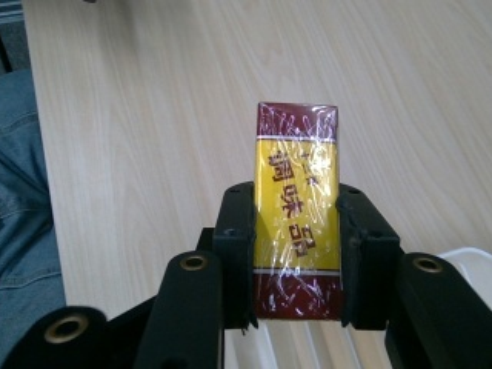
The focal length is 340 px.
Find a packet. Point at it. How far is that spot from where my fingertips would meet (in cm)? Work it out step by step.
Where the fingertips would meet: at (284, 203), depth ≈ 11.2 cm
Packet: at (297, 286), depth ≈ 8.8 cm
Forward = object depth − fingertip depth = 8.8 − 11.2 = -2.4 cm
Right of the fingertips ≈ 0.2 cm
Down from the fingertips ≈ 2.0 cm
Distance = √(forward² + right² + down²) = √((-2.4)² + 0.2² + 2.0²) = 3.1 cm
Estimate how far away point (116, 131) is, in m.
0.330
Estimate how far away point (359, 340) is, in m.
0.282
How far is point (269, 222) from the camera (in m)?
0.093
